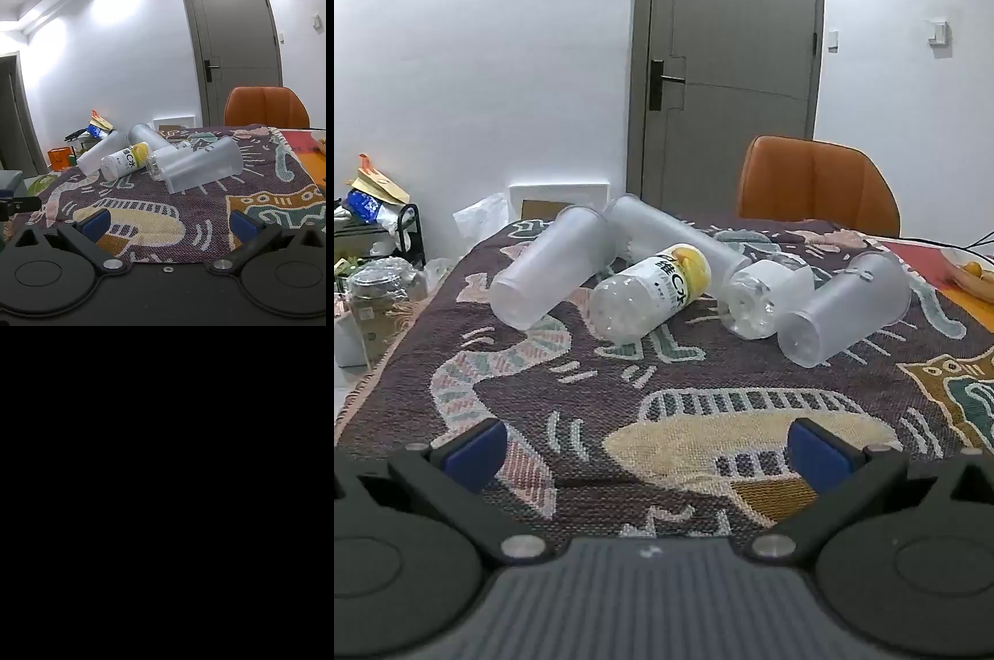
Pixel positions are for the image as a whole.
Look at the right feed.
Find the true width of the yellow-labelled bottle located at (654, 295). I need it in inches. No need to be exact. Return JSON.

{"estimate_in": 2}

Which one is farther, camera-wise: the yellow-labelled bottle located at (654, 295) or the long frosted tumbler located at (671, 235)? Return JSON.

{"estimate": "long frosted tumbler"}

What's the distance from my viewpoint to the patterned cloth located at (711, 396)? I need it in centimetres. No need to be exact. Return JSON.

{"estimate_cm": 32}

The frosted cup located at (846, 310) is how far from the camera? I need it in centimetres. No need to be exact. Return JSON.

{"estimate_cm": 36}

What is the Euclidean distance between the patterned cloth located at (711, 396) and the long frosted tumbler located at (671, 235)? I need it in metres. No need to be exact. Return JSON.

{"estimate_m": 0.20}

